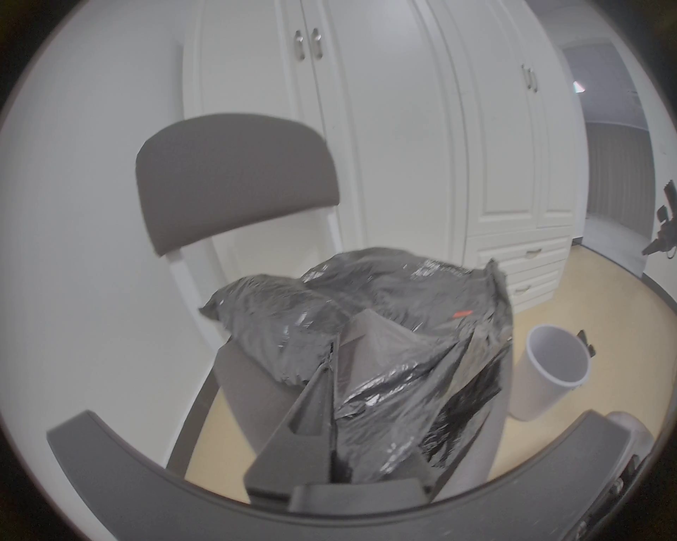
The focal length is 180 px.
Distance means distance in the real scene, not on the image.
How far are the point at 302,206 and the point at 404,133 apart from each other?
1.099ft

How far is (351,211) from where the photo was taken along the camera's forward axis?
0.477 metres

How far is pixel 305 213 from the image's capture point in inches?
18.67

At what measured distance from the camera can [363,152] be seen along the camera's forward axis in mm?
410

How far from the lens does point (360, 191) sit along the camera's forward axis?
0.454m

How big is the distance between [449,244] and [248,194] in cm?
56.2

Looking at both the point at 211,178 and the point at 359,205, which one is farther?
the point at 359,205

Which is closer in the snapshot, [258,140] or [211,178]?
[211,178]

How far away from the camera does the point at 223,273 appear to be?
1.761 ft

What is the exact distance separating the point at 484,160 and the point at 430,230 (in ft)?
0.944

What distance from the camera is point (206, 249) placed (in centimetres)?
49.2

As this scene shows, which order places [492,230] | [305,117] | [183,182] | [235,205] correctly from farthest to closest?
[492,230]
[305,117]
[235,205]
[183,182]

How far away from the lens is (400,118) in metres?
0.370

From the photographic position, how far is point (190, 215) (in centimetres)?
20.3

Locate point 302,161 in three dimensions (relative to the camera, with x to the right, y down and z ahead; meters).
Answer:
(-0.071, -0.220, 0.329)

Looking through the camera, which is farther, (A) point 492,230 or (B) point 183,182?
(A) point 492,230

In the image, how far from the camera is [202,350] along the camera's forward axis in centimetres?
60.5

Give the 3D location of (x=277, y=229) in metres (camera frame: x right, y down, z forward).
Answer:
(-0.170, -0.120, 0.492)

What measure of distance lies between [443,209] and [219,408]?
3.466 ft

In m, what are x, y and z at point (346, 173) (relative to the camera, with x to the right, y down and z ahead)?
(0.021, -0.252, 0.434)

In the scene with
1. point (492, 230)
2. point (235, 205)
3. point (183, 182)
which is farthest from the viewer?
point (492, 230)

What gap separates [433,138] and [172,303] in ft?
3.219

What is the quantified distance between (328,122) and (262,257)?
417mm
